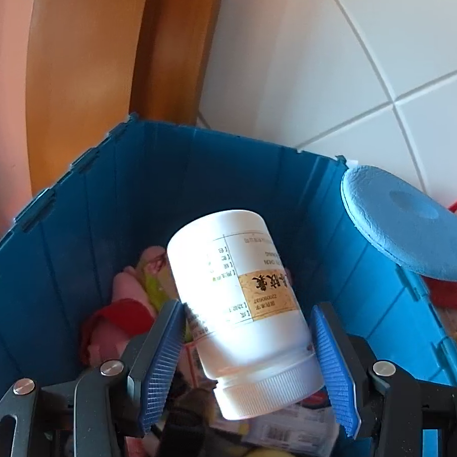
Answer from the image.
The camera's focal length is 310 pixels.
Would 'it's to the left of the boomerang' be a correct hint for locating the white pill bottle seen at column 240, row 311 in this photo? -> yes
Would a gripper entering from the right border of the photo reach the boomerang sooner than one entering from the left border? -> yes
